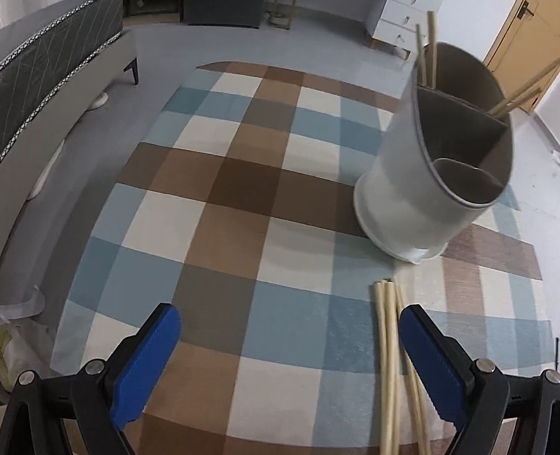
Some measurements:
Give me the range from the camera to point x=250, y=318.
A) 0.12 meters
B) 0.07 meters
C) 0.35 meters
D) 0.21 meters
Answer: D)
0.47 meters: is point x=470, y=157 farther than that from the camera?
A) Yes
B) No
Answer: B)
Check whether the distance from the camera to point x=155, y=161 exceeds 0.6 meters.
A) No
B) Yes
Answer: A)
What distance separates point x=371, y=31 from the camera?
A) 1.42 meters
B) 2.70 meters
Answer: A)
is point x=209, y=424 more distant from the lens than point x=310, y=107
A) No
B) Yes
Answer: A)
